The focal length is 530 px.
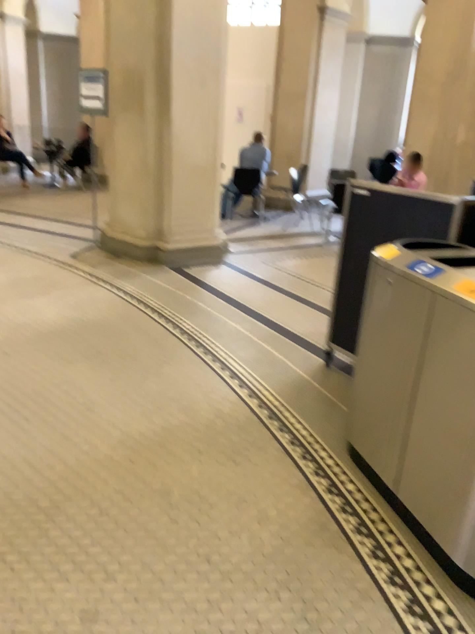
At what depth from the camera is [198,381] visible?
3.21 meters

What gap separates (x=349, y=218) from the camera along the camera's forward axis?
10.2 ft

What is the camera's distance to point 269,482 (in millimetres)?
2342

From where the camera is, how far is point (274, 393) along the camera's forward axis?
3.12 metres

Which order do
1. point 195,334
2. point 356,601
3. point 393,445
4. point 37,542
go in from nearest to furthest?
point 356,601 → point 37,542 → point 393,445 → point 195,334

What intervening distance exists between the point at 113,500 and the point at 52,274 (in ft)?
10.6

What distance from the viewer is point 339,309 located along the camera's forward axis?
3316 millimetres

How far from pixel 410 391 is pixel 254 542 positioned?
818 mm

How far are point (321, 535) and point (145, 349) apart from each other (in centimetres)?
190

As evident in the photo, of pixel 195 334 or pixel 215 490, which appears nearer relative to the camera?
pixel 215 490

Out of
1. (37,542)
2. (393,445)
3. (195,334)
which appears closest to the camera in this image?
(37,542)

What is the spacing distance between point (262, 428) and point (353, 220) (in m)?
1.29

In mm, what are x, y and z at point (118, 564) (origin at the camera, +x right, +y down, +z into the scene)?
(-421, 875, 1867)

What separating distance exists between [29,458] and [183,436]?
71 centimetres

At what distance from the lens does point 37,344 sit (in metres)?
3.50

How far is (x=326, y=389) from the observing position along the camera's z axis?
3.22 metres

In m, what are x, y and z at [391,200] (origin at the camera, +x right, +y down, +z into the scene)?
(0.82, -0.61, 2.85)

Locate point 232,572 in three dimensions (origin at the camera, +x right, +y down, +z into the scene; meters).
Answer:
(-0.02, 0.90, 1.86)

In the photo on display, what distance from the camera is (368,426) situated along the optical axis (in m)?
2.36

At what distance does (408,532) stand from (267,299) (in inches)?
110

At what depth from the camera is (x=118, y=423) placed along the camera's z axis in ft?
8.89

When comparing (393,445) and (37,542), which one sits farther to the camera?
(393,445)

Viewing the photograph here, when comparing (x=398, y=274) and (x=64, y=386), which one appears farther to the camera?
(x=64, y=386)
